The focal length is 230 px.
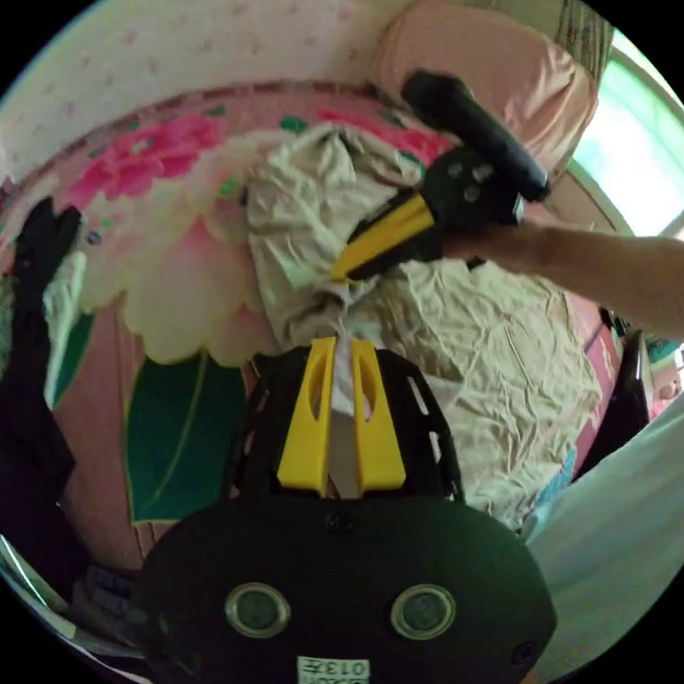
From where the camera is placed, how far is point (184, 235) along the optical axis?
274 mm

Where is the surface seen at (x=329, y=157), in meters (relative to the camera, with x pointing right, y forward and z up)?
(-0.025, 0.360, 0.350)

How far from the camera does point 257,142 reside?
1.317ft

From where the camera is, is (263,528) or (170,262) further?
(170,262)

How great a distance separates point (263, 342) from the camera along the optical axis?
242 mm

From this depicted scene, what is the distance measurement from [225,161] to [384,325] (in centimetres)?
46.5

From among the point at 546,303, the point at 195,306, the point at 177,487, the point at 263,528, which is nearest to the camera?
the point at 263,528

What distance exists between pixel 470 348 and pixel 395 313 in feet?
0.39

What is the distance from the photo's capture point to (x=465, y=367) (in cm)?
26.9

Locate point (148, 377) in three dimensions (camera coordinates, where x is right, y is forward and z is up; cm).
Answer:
(-20.8, 19.6, -3.8)

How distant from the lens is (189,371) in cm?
21.1

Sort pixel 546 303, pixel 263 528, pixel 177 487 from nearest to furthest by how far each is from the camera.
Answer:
pixel 263 528 < pixel 177 487 < pixel 546 303

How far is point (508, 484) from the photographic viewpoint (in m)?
0.21

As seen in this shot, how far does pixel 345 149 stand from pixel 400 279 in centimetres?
34.5

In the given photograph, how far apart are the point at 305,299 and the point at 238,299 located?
0.08 meters

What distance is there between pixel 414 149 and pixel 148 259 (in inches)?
30.13

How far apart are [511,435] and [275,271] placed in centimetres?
37.1

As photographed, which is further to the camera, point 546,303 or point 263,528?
point 546,303

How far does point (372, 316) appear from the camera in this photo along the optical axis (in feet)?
0.87

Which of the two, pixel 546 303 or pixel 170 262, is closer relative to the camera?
pixel 170 262

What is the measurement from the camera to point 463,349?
0.917 feet

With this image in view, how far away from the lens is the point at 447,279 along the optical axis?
1.056ft

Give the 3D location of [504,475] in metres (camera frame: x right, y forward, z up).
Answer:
(0.211, 0.225, -0.172)
